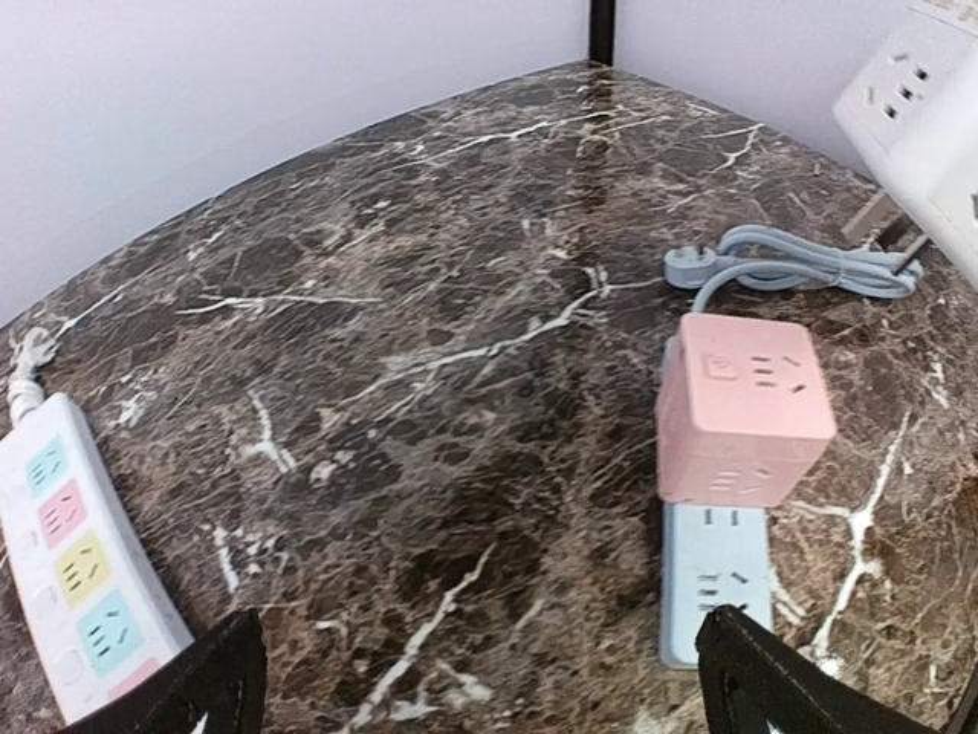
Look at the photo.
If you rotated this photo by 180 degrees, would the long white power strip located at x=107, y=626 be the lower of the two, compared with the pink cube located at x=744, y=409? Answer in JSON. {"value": "no"}
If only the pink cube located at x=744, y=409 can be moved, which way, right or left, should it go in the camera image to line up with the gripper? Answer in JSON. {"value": "left"}
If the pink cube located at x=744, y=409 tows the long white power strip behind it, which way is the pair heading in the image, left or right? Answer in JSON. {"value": "right"}
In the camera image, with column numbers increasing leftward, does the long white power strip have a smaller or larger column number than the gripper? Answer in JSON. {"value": "larger"}
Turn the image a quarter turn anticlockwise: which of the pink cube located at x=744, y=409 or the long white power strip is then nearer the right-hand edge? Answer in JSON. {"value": "the long white power strip"}
